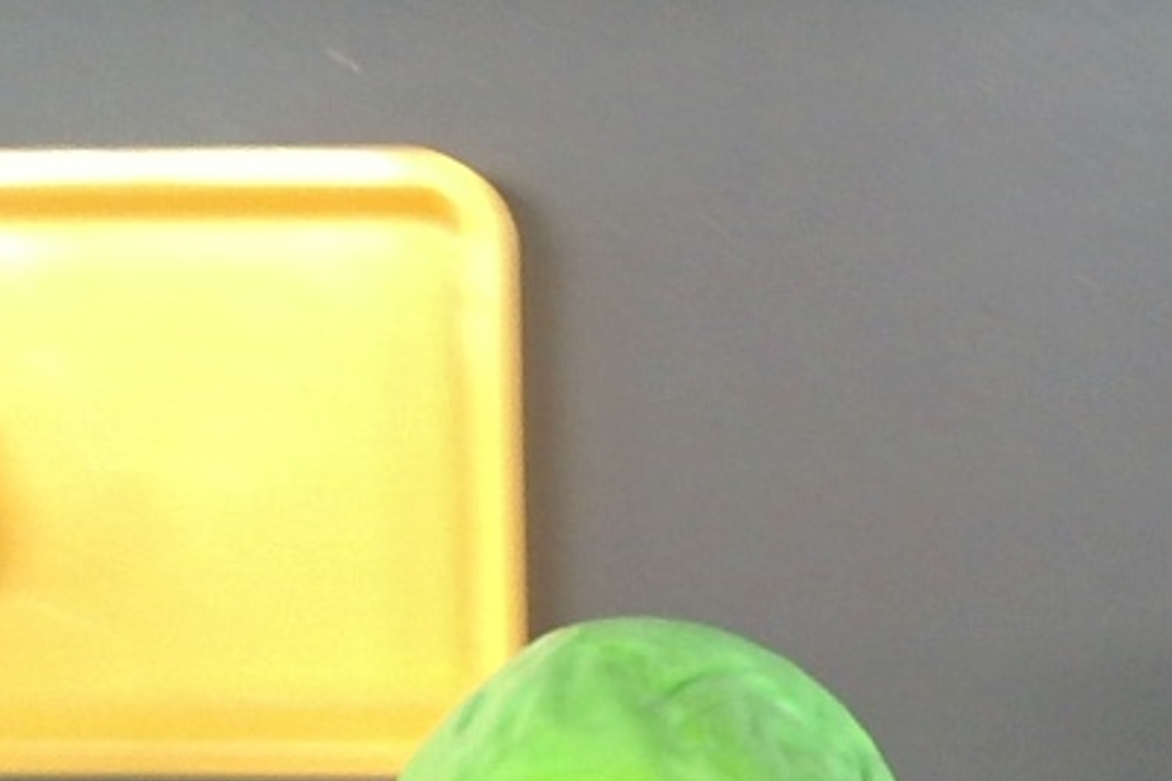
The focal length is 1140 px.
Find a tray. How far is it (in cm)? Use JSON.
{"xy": [210, 380], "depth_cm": 50.0}
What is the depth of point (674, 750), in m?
0.136
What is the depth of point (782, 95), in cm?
48.5
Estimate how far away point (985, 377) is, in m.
0.498
